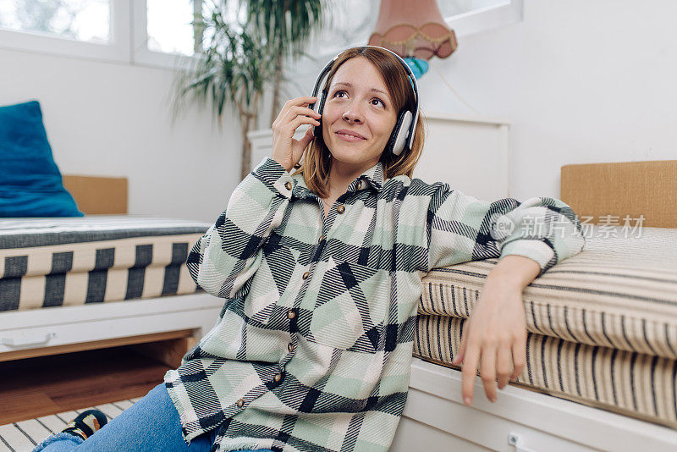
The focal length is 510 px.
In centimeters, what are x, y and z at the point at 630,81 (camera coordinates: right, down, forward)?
(89, -44, 155)

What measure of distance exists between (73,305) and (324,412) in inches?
37.7

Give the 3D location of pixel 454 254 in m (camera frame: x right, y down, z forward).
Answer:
(0.18, 0.04, 0.76)

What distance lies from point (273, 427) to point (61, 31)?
93.6 inches

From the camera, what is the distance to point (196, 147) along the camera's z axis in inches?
109

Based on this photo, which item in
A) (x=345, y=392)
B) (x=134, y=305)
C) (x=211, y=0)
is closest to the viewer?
(x=345, y=392)

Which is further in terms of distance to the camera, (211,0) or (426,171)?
(211,0)

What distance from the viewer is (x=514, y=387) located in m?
0.66

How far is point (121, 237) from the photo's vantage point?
1445mm

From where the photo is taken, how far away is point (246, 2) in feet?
8.60

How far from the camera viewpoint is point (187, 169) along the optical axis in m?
2.76

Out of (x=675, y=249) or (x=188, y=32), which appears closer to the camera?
(x=675, y=249)

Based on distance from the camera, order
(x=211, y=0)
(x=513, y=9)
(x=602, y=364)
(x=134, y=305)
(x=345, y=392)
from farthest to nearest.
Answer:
(x=211, y=0) → (x=513, y=9) → (x=134, y=305) → (x=345, y=392) → (x=602, y=364)

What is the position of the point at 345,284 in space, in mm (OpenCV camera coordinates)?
(11, 88, 757)

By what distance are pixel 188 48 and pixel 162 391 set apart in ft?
7.67

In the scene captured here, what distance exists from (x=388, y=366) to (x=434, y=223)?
22 cm

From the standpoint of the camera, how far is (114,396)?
4.54 ft

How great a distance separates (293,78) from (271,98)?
20 cm

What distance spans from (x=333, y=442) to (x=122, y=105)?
2277 mm

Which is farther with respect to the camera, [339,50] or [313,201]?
[339,50]

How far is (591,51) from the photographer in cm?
163

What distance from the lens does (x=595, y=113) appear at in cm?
163

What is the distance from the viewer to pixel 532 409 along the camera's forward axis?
63cm
